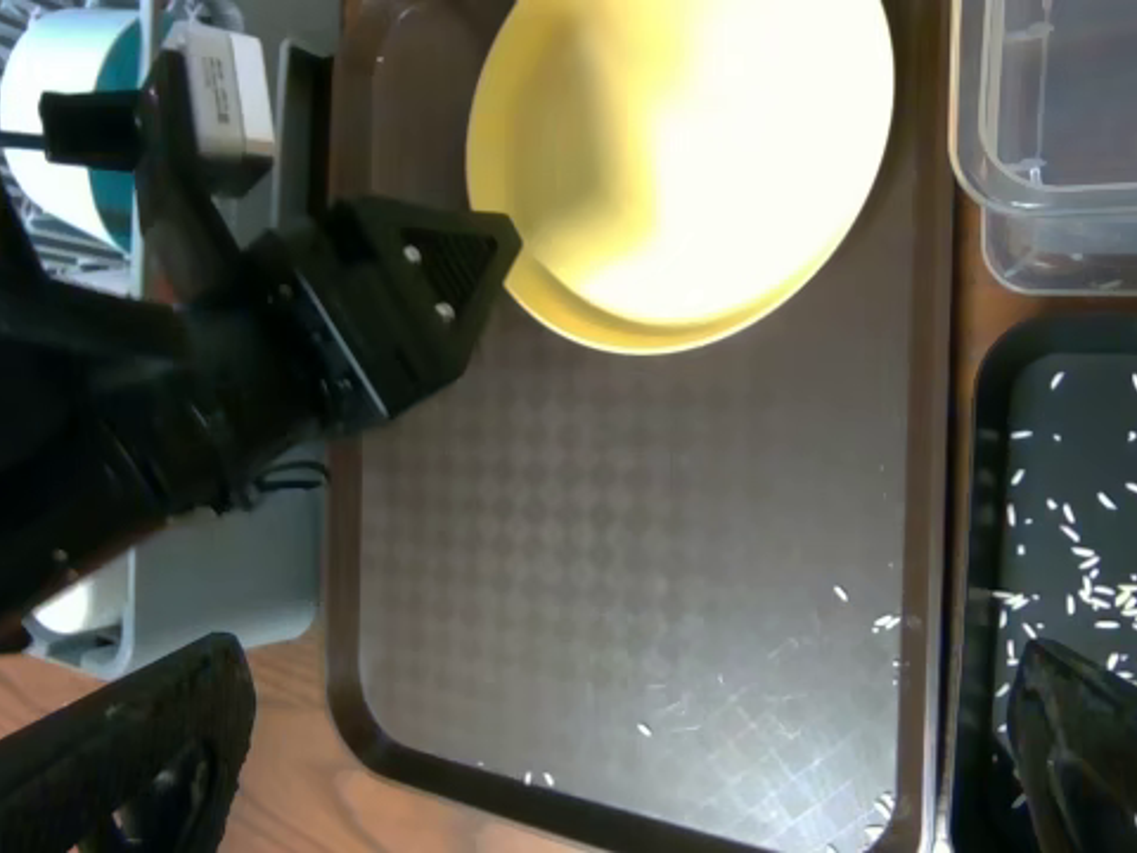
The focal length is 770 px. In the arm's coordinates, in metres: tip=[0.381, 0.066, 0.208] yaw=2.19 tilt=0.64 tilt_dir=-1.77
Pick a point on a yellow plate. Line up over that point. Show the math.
Yellow plate: pixel (683, 117)
Where the gripper would land: (884, 527)
Offset right in the picture ≈ -0.080 m
Offset up in the picture ≈ 0.167 m
Picture right, in the arm's axes = (cos(yaw), sin(yaw)) = (cos(2.19), sin(2.19)) = (-0.580, 0.814)
Picture up, in the arm's axes = (-sin(yaw), cos(yaw)) = (-0.814, -0.580)
Move = offset right × picture right + offset up × picture up = -0.080 × (-0.580, 0.814) + 0.167 × (-0.814, -0.580) = (-0.090, -0.162) m
Target = tip + move = (0.381, 0.066) + (-0.090, -0.162) = (0.291, -0.096) m
Length of the move = √((-0.090)² + (-0.162)²) = 0.185 m
Lined up before the move (within 0.02 m)? 0.185 ≥ 0.02, so no
